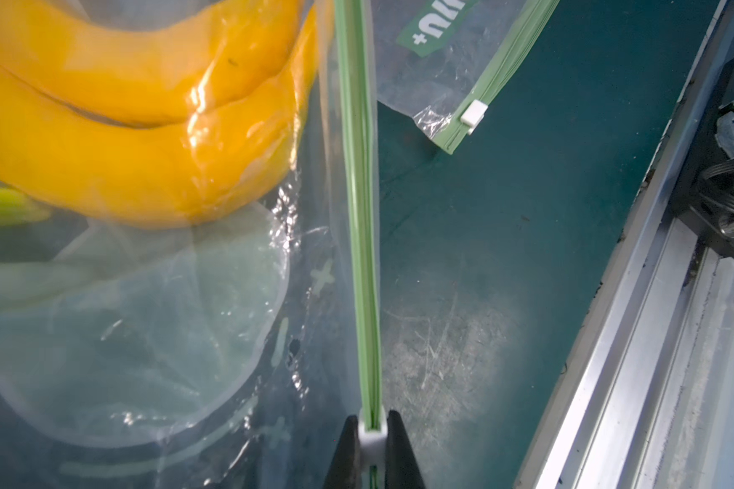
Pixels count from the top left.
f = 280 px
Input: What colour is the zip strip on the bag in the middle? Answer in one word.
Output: Green
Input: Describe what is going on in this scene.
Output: A dark gripper is at the slider of a clear zip bag with curved yellow items that look like bananas inside. Another zip bag lies nearby on a worn, dark green surface. Metal rails run along the right side.
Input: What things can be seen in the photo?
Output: Two clear zip bags, yellow banana-like items, gripper fingers, a dark green surface and metal rails.
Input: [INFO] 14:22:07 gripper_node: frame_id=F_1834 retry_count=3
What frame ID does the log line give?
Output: F_1834
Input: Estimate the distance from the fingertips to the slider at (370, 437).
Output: Distance is 1.4 cm.
